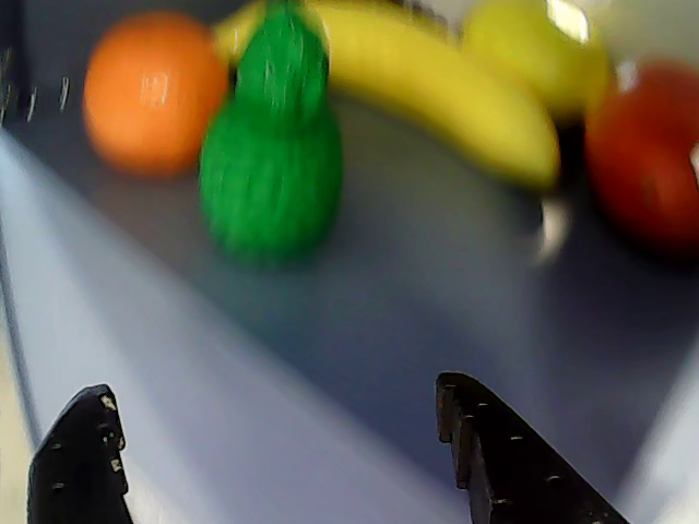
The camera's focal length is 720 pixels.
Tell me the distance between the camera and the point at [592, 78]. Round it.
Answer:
29 centimetres.
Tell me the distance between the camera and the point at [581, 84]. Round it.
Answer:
29 centimetres.
